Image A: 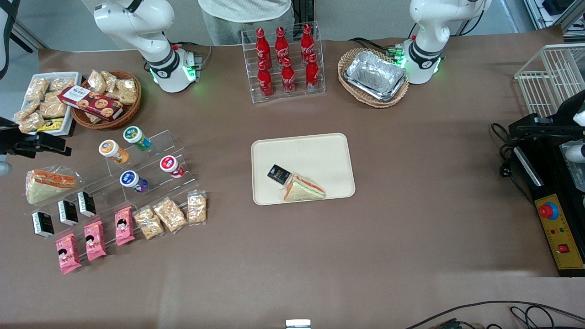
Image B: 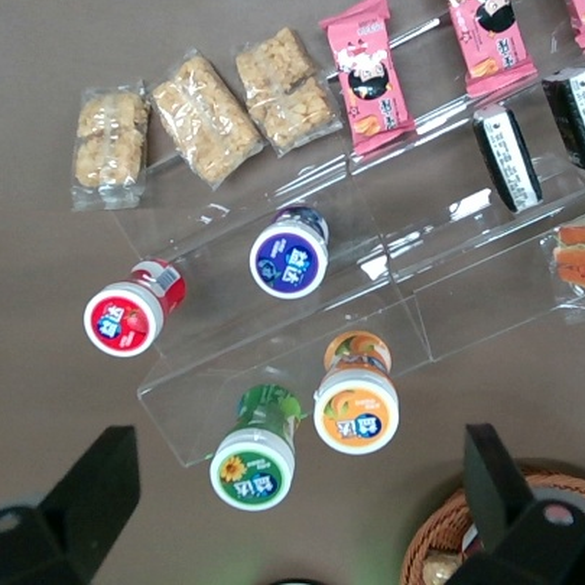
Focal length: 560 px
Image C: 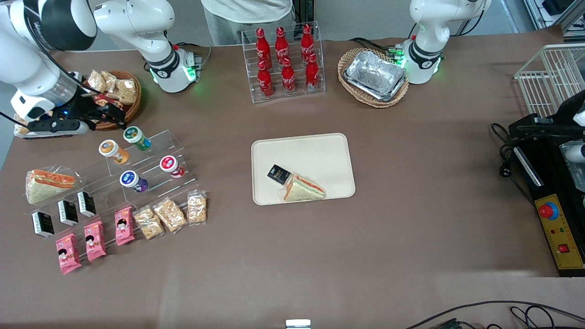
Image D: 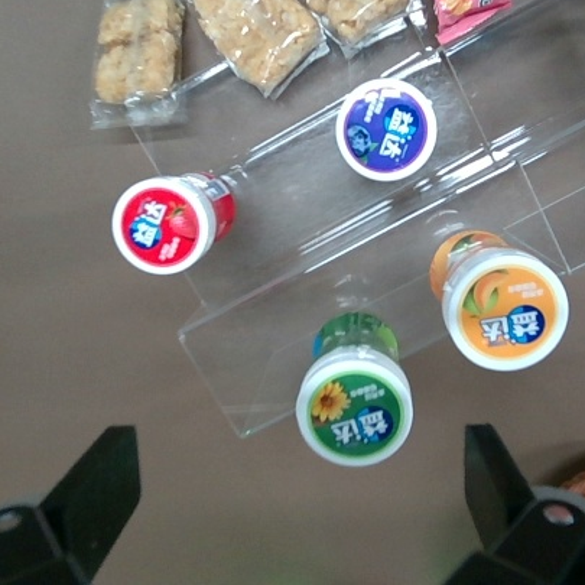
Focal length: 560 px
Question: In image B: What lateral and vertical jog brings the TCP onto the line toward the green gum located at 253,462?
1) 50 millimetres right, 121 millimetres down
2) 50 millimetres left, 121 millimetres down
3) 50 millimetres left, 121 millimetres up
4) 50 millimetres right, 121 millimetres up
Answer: 2

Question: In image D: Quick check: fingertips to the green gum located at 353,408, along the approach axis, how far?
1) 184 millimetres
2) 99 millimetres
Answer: 2

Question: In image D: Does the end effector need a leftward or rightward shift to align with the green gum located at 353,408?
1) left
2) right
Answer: 2

